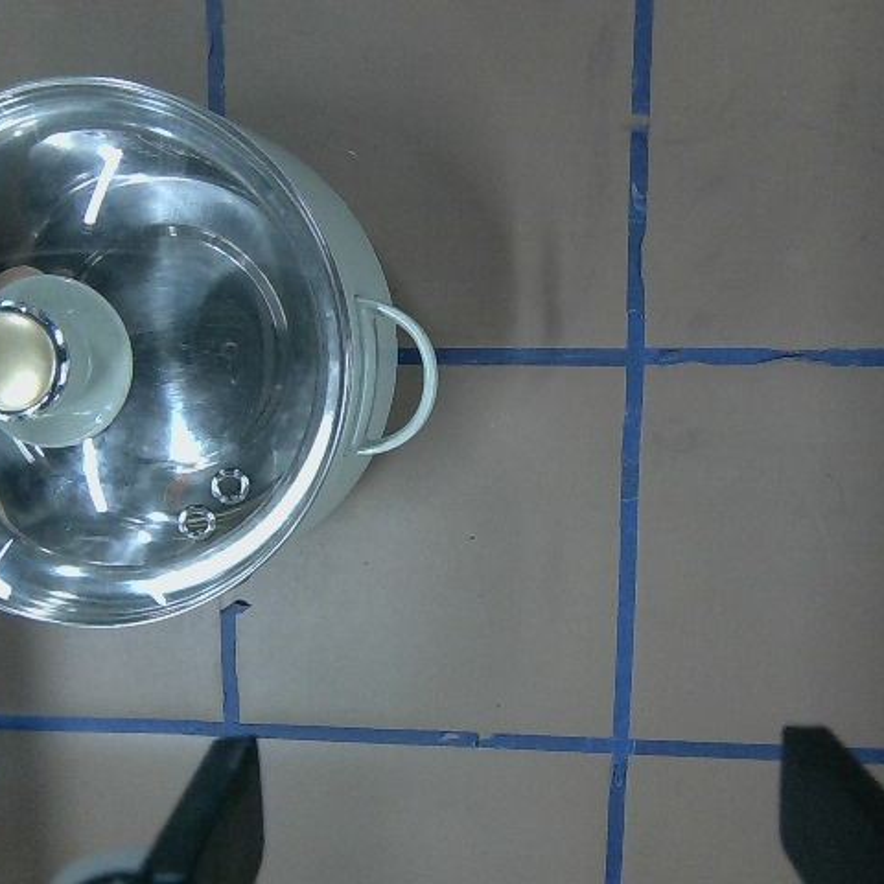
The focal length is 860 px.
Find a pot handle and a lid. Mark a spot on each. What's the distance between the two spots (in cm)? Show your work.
Pot handle: at (387, 312), depth ≈ 38.6 cm
Lid: at (105, 358), depth ≈ 34.5 cm
Offset across the image ≈ 11.3 cm
Depth offset = 38.6 - 34.5 = 4.1 cm
Total distance = sqrt(offset across the image^2 + depth offset^2) = sqrt(11.3^2 + 4.1^2) = 12.0 cm
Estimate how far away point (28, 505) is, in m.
0.436
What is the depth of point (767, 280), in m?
0.484
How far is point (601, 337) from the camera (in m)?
0.496
